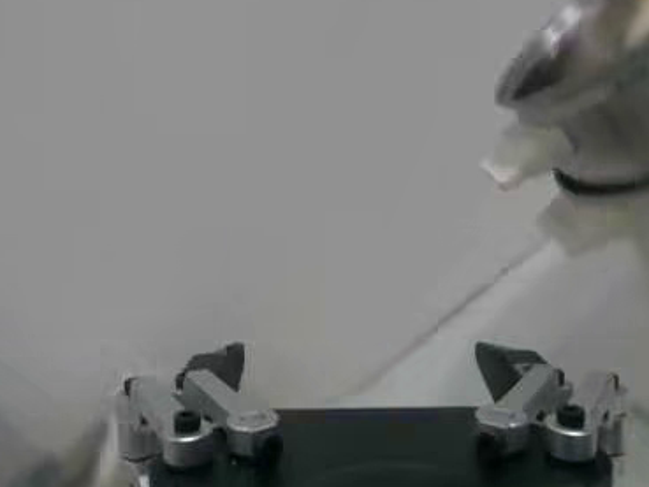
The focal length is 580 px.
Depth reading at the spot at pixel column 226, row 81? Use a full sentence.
The estimated depth of the spot at pixel column 226, row 81 from the camera is 66.9cm.
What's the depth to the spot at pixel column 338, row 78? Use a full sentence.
The spot at pixel column 338, row 78 appears at a camera distance of 66.2cm.
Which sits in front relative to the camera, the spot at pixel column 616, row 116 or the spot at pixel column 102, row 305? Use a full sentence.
Of the spot at pixel column 102, row 305 and the spot at pixel column 616, row 116, the one nearer the lens is the spot at pixel column 616, row 116.
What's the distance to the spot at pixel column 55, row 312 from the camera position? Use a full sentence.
Looking through the camera, the spot at pixel column 55, row 312 is about 75.0cm away.
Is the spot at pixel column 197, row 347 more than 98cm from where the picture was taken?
No.
